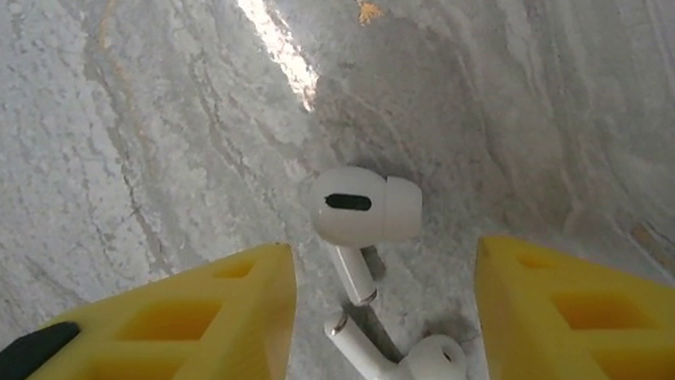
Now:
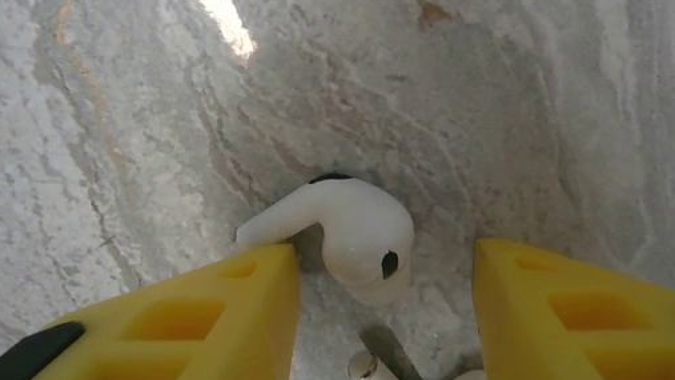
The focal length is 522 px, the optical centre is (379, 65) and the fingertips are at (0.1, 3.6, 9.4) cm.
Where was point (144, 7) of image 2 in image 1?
[159, 16]
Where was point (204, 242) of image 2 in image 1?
[208, 211]
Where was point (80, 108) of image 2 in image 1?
[115, 98]
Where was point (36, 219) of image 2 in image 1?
[84, 192]
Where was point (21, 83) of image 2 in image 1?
[75, 79]
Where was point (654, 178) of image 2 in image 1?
[570, 148]
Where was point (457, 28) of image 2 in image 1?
[389, 22]
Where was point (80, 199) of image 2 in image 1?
[116, 174]
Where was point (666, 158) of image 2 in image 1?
[578, 129]
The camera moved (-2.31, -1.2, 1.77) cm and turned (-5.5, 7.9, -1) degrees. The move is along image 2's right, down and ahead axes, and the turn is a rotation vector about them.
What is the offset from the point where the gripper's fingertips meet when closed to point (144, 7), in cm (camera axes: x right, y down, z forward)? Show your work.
In image 1: (159, 16)
Lens distortion: small
Without the rotation = (159, 16) rotated by (5.5, -7.9, 1) degrees = (66, -46)
Shift in x = 66 - 144 = -78 px
Pixels from centre = 66 - 379 = -313 px
Depth = (focal length × move right - pixels from centre × move ahead) / shift = (522 × (-2.31) - (-313) × 1.77) / (-78) = (-1205.82 - (-554.01)) / (-78) = -651.81 / (-78) = 8.4 cm
Right of the camera = (x - centre x) × depth / focal length = (144 - 379) × 8.4 / 522 = -3.8 cm
Down from the camera = (y - centre y) × depth / focal length = (7 - 65) × 8.4 / 522 = -0.9 cm
From the fingertips = (right, down, depth) - fingertips = (-3.8, -0.9, 8.4) - (0.1, 3.6, 9.4) = (-3.9, -4.5, -1.0) cm
Is that point where the fingertips would close? no
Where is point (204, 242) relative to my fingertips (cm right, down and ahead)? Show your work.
In image 1: (208, 211)
Lens distortion: small
Without the rotation = (208, 211) rotated by (5.5, -7.9, 1) degrees = (127, 161)
Shift in y = 161 - 242 = -81 px
Pixels from centre = 161 - 65 = 96 px
Depth = (focal length × move down - pixels from centre × move ahead) / shift = (522 × (-1.2) - 96 × 1.77) / (-81) = (-626.4 - 169.92) / (-81) = -796.32 / (-81) = 9.8 cm
Right of the camera = (x - centre x) × depth / focal length = (204 - 379) × 9.8 / 522 = -3.3 cm
Down from the camera = (y - centre y) × depth / focal length = (242 - 65) × 9.8 / 522 = 3.3 cm
From the fingertips = (right, down, depth) - fingertips = (-3.3, 3.3, 9.8) - (0.1, 3.6, 9.4) = (-3.4, -0.3, 0.4) cm
Is that point where the fingertips would close? maybe
